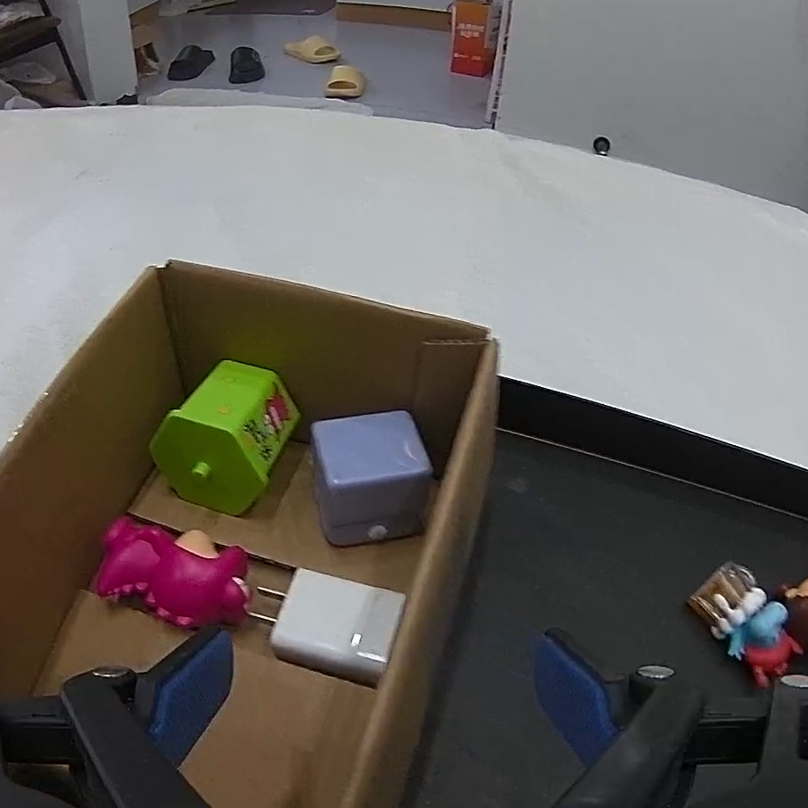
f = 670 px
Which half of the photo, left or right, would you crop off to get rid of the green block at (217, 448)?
left
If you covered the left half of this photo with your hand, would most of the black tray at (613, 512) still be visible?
yes
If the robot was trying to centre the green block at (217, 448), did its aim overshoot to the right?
yes
